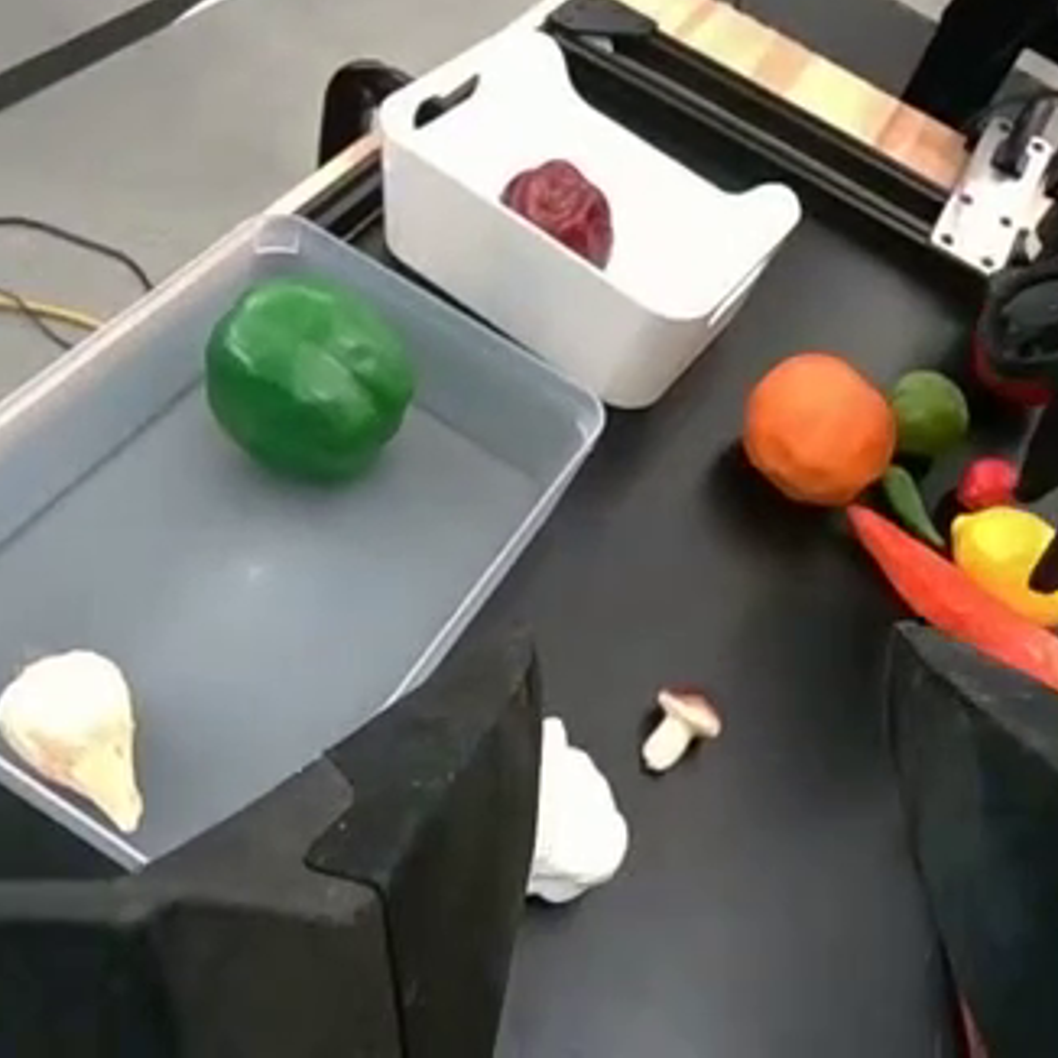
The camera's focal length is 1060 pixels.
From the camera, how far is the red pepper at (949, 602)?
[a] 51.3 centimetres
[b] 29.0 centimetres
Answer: a
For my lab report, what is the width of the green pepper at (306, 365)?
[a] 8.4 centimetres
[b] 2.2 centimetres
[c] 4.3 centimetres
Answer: a
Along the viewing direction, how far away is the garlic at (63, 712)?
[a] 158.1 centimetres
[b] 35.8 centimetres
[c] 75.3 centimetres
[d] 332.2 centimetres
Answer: b
